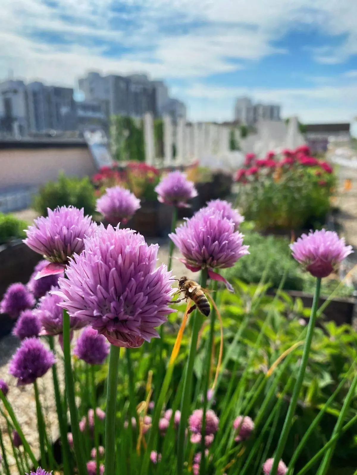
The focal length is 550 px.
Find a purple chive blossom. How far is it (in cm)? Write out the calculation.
Location: (118, 287)
Opposite edges: (92, 236), (148, 341)
Span in pixels = √((148 − 92)² + (341 − 236)²) = 119 px
True span ≈ 4.1 cm
Depth = focal length × true span / span in pixels = 550 × 4.1 / 119 = 18.9 cm
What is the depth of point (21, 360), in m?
0.224
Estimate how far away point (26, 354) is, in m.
0.224
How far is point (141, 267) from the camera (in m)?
0.189
